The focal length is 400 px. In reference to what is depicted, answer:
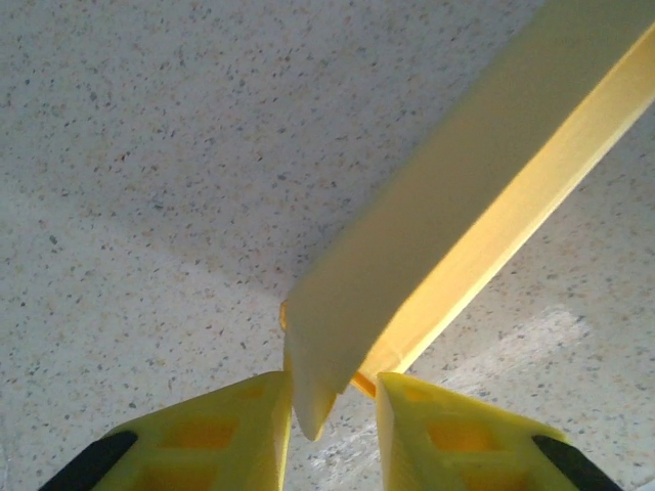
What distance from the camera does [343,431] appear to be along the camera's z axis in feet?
0.738

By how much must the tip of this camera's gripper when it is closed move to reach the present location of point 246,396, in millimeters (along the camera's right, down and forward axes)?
(-17, -5, -17)

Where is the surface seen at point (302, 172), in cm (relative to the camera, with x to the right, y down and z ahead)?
(-1.4, -4.1, 22.4)

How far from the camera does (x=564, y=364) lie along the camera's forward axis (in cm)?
22.2

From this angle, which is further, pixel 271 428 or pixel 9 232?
pixel 9 232

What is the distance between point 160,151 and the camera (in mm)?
226

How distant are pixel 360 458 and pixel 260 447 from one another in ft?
0.620

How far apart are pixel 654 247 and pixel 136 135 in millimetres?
299

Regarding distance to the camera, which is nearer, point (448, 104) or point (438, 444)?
point (438, 444)

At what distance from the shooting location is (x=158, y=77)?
0.739 feet

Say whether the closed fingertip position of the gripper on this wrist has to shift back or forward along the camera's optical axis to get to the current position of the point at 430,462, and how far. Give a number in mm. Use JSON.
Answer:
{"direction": "back", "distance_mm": 37}

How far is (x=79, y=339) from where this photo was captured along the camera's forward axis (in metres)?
0.227

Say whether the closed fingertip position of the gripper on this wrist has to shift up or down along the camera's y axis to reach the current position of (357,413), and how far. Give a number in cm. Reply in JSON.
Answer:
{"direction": "down", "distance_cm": 6.1}

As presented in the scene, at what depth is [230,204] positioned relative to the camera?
22.5 centimetres

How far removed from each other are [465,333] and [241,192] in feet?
0.489

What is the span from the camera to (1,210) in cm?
22.8

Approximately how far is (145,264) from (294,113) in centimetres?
12.0

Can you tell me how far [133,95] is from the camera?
226mm

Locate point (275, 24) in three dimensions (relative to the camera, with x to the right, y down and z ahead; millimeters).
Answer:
(-29, -125, 224)

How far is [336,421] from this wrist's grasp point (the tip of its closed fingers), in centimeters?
14.8

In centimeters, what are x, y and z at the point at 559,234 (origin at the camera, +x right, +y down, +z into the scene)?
(13.0, -0.6, 22.2)

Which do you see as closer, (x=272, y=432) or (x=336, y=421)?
(x=272, y=432)

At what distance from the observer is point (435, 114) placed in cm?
22.3

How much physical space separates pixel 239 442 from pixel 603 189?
0.240m

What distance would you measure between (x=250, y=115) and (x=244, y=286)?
0.319 feet
